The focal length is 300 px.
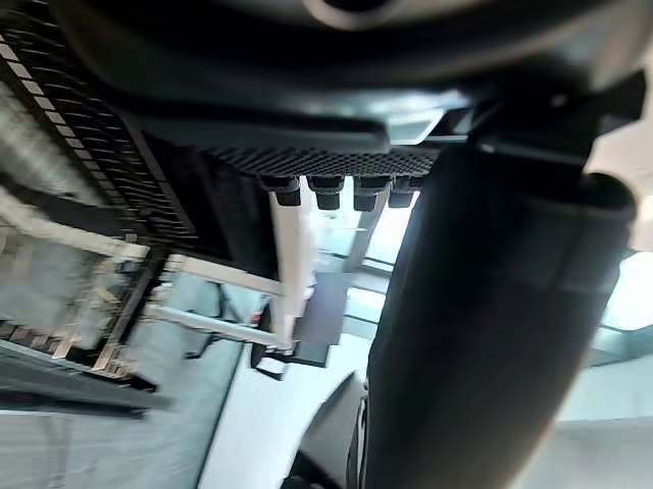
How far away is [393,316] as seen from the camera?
0.209ft

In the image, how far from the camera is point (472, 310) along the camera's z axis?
0.05 meters

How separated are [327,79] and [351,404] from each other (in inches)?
8.56

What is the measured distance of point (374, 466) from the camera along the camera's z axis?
0.07m

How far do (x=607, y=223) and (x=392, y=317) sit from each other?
0.04 meters

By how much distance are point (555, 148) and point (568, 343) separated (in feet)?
0.10

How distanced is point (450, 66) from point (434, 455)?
6.9 centimetres

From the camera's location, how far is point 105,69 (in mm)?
46

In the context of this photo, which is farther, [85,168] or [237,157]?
[85,168]

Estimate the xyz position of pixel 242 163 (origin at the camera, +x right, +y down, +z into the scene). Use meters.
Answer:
(-0.025, -0.024, 0.075)

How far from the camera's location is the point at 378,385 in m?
0.07

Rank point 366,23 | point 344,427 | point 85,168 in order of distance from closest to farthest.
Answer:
point 366,23 → point 344,427 → point 85,168

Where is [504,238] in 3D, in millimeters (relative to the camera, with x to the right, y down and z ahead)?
(25, -3, 48)

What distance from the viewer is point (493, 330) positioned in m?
0.05

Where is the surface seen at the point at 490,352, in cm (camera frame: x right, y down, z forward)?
(2.5, 1.6, 5.3)

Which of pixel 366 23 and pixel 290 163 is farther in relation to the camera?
pixel 290 163

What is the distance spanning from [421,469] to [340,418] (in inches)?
6.58

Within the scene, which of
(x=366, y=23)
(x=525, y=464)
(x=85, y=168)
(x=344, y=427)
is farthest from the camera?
(x=85, y=168)

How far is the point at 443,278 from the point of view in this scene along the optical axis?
0.05 metres

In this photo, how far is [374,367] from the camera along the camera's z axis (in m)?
0.07

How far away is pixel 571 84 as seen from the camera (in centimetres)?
4.2

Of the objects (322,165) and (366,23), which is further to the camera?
(322,165)

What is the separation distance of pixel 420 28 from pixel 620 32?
0.080 ft
